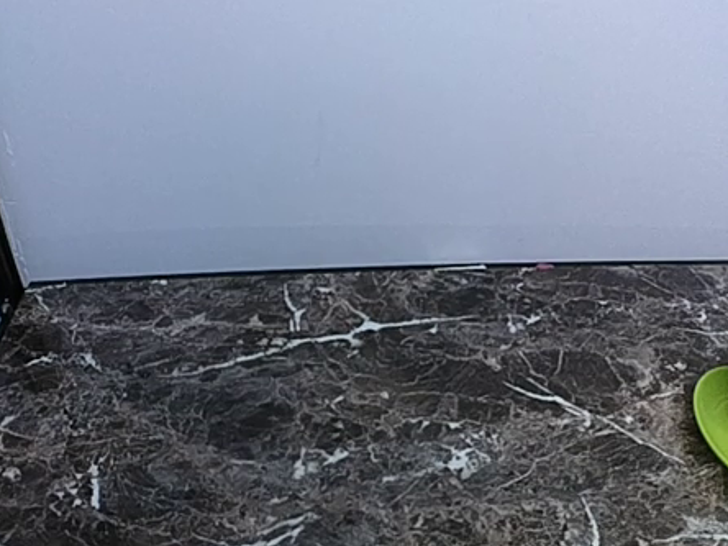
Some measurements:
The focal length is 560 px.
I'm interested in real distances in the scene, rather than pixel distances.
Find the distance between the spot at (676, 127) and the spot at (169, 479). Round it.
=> ~0.63 m
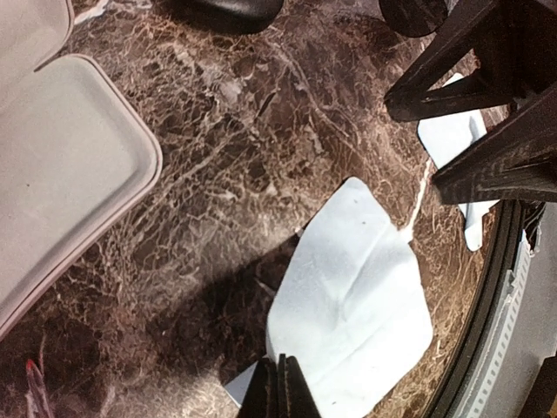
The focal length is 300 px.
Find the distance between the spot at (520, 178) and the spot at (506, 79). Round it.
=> ~0.06 m
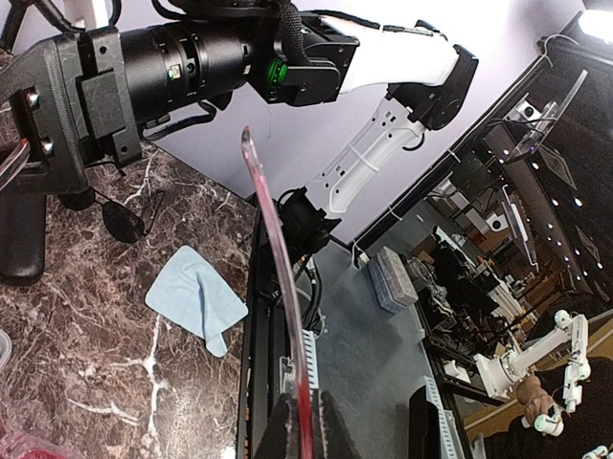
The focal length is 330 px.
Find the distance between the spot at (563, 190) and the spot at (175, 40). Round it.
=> ~5.62 m
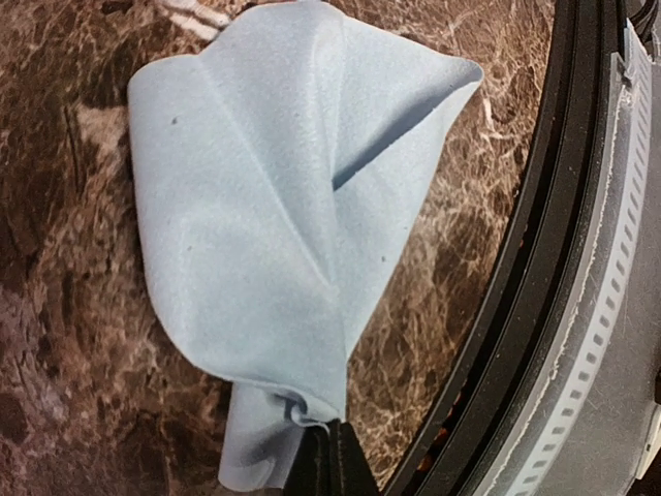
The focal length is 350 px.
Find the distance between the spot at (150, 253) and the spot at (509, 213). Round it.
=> ~0.12 m
